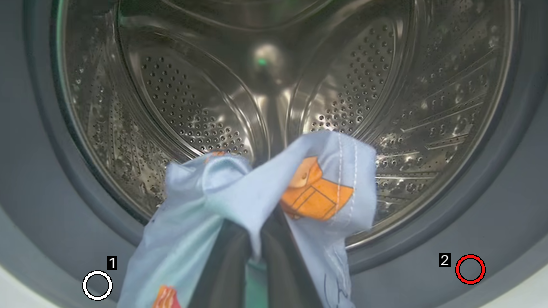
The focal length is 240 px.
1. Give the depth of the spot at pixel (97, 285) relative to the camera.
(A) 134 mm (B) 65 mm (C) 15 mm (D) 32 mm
A
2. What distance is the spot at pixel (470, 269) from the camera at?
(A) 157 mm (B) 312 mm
A
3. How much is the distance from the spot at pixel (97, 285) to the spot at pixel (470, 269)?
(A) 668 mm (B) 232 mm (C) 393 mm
B
